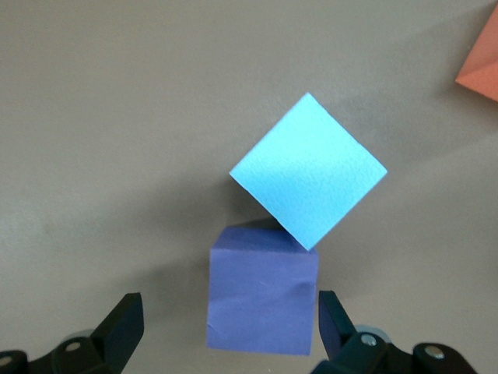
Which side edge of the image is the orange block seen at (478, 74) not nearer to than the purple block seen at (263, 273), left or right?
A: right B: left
B: left
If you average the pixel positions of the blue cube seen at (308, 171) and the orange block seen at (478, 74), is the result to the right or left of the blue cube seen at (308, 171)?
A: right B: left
A: right
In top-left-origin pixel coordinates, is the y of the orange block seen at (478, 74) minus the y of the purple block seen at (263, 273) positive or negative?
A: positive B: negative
B: negative
